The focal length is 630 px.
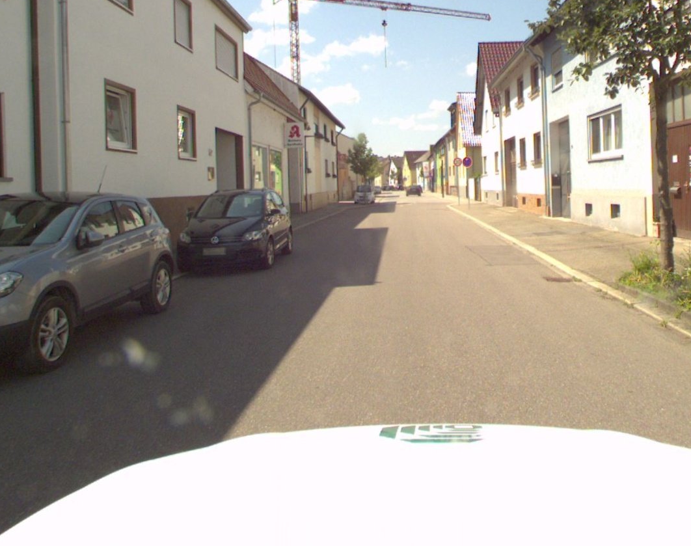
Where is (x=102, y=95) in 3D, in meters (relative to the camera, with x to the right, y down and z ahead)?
(-4.95, -3.66, 13.43)

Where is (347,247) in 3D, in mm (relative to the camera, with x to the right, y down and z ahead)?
(118, -653, 15884)

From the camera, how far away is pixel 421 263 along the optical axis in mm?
12057

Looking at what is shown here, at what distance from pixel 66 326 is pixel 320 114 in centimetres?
4115

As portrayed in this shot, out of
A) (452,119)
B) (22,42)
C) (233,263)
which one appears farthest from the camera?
(452,119)

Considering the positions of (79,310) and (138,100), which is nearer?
(79,310)

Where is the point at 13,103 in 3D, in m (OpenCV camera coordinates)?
(-5.12, -2.66, 10.35)

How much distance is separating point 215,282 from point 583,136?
12.8m

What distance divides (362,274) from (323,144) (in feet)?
125

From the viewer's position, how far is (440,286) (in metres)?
9.41

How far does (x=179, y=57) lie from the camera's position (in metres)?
16.7

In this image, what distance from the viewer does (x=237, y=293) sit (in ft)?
32.4

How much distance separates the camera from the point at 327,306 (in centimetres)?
830

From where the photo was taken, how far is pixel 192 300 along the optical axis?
9.50 metres

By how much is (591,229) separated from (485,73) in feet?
70.3

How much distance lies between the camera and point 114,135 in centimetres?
1364

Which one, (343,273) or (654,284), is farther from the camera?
(343,273)

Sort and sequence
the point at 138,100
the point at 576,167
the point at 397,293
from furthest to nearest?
the point at 576,167 > the point at 138,100 > the point at 397,293

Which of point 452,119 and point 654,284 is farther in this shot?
point 452,119

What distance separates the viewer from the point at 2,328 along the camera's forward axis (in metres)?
5.62

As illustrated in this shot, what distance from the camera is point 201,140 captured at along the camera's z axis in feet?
60.7

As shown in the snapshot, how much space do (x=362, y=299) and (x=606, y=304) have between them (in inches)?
124

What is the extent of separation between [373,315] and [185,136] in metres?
12.2
